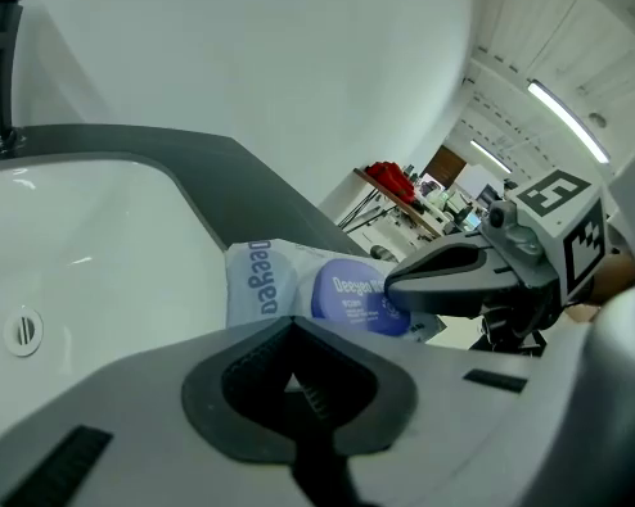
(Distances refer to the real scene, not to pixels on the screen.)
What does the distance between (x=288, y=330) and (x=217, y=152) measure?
294 millimetres

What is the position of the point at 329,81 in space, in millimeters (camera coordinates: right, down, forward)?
(51, -473, 416)

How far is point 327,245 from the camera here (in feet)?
0.790

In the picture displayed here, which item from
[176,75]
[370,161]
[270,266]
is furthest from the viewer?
[370,161]

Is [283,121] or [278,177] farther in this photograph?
[283,121]

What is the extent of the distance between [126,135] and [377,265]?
0.360 meters

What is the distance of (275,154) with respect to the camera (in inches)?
19.45

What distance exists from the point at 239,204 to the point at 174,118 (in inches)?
8.71

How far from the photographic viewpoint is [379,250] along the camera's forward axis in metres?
1.766

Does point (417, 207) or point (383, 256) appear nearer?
point (417, 207)

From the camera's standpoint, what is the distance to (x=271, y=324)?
0.324 ft

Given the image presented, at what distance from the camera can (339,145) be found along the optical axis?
74.3 centimetres

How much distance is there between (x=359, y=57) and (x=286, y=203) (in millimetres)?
573

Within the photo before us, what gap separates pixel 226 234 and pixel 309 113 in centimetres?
48.9

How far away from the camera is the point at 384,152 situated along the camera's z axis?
1280 millimetres

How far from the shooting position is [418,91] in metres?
0.948

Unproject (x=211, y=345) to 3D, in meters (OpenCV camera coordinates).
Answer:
(-0.041, 0.039, 0.068)

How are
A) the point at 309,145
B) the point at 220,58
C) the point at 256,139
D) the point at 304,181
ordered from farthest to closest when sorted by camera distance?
the point at 304,181, the point at 309,145, the point at 256,139, the point at 220,58

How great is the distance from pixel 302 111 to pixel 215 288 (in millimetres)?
516

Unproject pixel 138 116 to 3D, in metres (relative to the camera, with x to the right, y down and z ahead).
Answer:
(-0.263, -0.199, 0.168)

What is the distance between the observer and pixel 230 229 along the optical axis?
16.9 centimetres

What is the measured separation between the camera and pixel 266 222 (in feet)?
0.677

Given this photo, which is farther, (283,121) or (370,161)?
(370,161)
